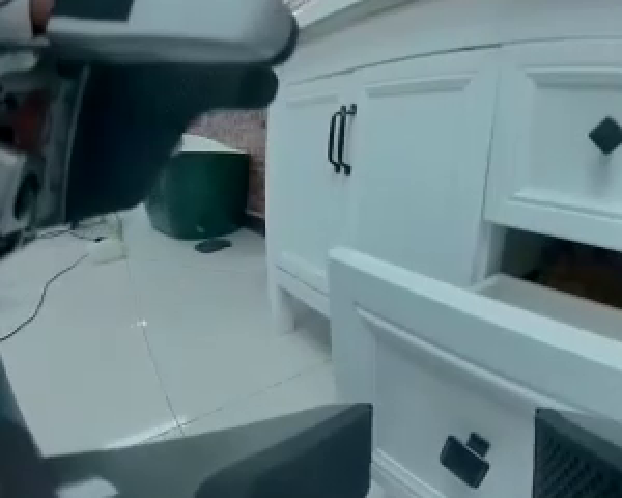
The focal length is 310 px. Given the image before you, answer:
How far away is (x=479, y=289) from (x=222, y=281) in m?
1.237

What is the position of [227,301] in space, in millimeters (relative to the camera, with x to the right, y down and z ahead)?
(-318, 192, 1243)

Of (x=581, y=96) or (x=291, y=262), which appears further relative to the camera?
(x=291, y=262)

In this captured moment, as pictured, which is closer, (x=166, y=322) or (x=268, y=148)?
(x=268, y=148)

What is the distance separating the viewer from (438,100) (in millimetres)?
372

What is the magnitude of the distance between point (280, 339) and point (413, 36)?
832mm

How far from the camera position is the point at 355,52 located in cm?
51.0

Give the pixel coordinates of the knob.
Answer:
(463, 457)

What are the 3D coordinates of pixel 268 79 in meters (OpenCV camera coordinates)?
(-0.028, -0.091, 0.172)

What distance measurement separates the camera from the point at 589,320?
22.6 cm

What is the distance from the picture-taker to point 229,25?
0.292 ft

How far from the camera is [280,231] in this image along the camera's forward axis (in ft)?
2.784

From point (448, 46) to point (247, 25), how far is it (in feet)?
1.224

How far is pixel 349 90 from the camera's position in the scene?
0.535 metres

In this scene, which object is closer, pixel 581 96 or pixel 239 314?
pixel 581 96

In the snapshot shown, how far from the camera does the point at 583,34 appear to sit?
195 millimetres

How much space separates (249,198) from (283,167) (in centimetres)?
156.6

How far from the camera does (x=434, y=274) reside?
1.370ft
